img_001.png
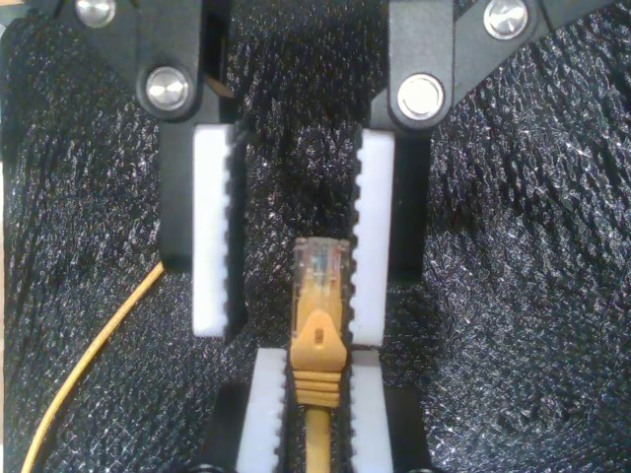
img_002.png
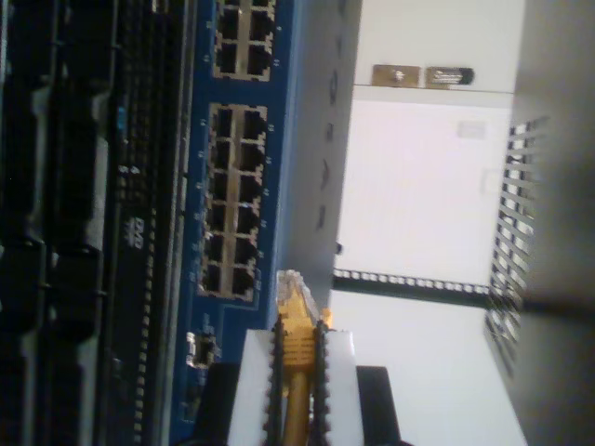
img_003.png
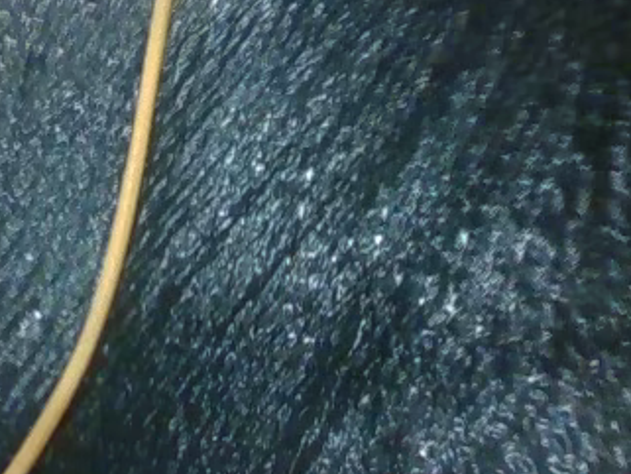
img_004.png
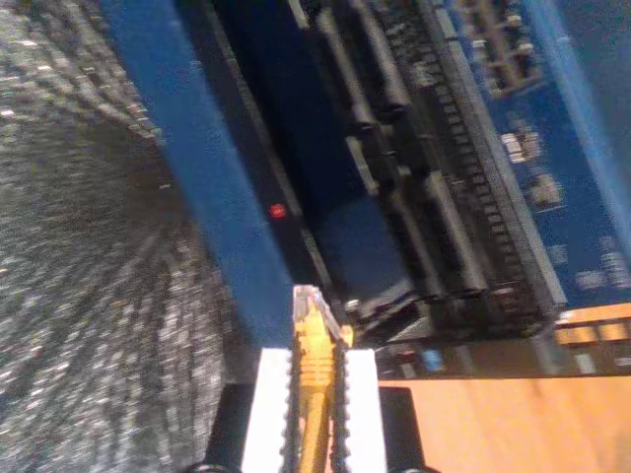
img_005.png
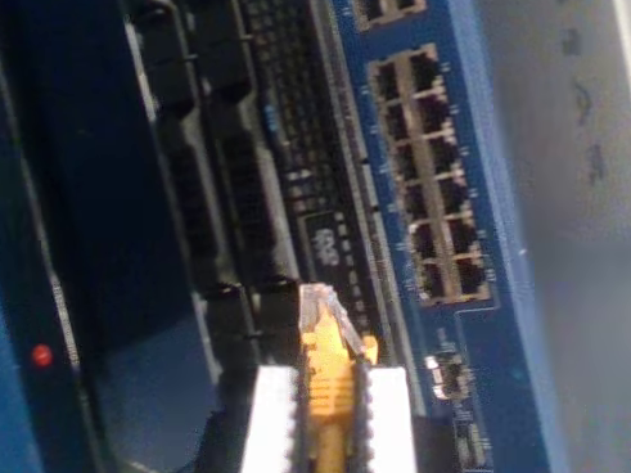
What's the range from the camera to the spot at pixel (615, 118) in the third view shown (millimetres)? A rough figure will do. around 398 millimetres
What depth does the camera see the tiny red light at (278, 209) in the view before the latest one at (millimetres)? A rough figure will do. around 471 millimetres
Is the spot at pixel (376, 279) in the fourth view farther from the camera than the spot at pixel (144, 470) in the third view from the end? yes
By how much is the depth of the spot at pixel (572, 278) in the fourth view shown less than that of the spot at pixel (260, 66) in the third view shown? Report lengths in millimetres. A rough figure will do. 95 millimetres
